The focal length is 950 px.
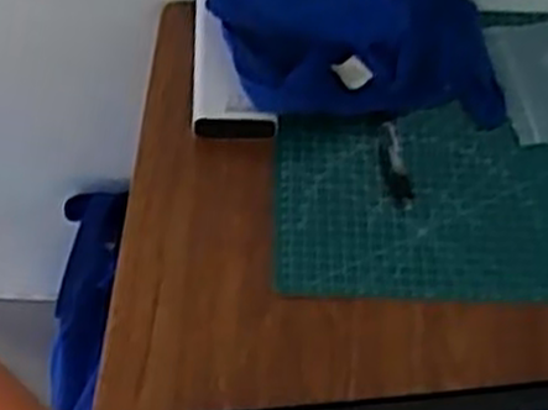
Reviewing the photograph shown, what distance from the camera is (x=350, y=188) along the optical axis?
75.3cm

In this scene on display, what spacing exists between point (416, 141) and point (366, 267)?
0.425 ft

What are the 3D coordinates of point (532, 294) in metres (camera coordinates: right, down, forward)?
(0.192, 0.067, 0.707)

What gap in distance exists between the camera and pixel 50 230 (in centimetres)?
120.8

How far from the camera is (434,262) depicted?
714 millimetres

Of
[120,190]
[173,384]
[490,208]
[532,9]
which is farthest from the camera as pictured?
[120,190]

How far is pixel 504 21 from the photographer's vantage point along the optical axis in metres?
0.868

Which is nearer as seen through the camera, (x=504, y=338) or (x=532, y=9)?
(x=504, y=338)

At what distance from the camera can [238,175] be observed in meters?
0.749

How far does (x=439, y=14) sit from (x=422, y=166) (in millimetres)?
132

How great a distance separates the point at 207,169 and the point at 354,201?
11.8 centimetres

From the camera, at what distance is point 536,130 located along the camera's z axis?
0.791m

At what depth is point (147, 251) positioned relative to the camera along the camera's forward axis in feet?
2.299

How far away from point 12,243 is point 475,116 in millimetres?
681

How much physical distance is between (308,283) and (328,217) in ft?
0.207

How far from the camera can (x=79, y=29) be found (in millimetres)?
979

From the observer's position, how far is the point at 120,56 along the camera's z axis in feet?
3.263

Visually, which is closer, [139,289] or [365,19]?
[139,289]

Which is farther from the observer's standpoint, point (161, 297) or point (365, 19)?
point (365, 19)

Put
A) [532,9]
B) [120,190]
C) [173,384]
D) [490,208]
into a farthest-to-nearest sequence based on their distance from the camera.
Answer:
[120,190] > [532,9] > [490,208] > [173,384]

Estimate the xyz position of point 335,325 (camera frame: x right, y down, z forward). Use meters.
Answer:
(0.045, 0.088, 0.683)

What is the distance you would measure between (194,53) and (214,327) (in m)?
0.234

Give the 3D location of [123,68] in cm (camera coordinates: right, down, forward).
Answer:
(-15.9, -14.3, 100.6)
